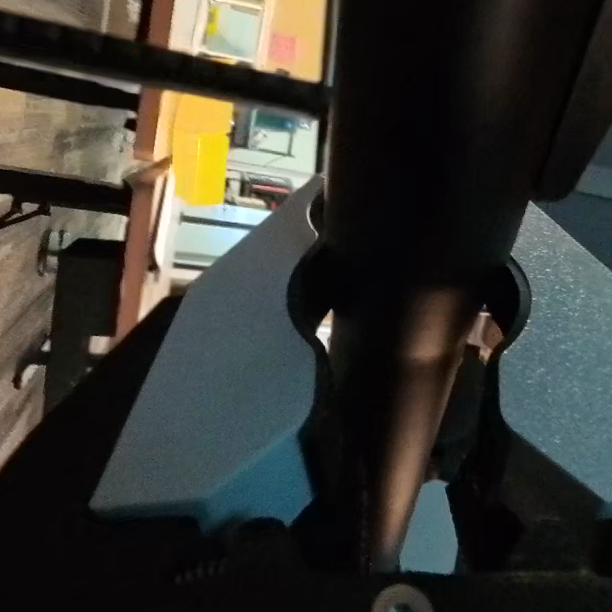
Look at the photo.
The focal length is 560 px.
is the spot at x=12, y=331 closer than 170 centimeters to the camera Answer: no
Say the depth of the spot at x=318, y=216. Answer: 11.7 centimeters
Measure how far the spot at x=308, y=196 and the spot at x=113, y=368 are from each other. Answer: 5.3 centimeters
Which sits in front relative to the camera, the spot at x=308, y=196 or the spot at x=15, y=189? Answer: the spot at x=308, y=196
